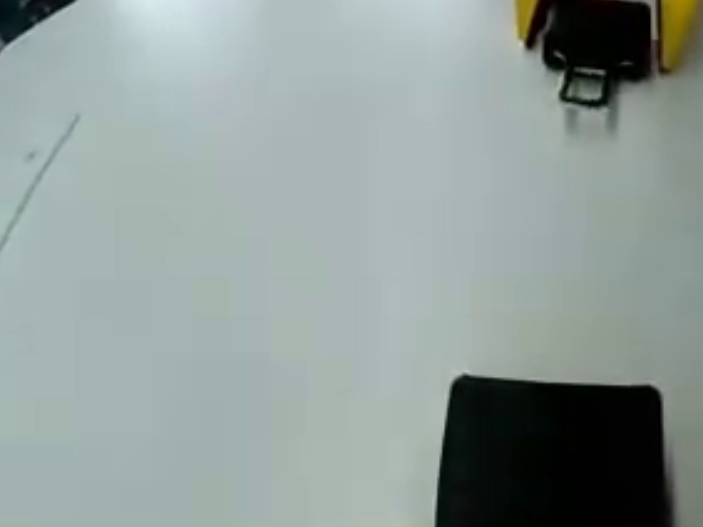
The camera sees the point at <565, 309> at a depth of fifteen centimetres.
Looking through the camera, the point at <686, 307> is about fourteen centimetres away.
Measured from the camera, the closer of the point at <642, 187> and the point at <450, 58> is the point at <642, 187>.
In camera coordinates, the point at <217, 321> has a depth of nineteen centimetres.
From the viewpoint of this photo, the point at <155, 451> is seventeen centimetres away.
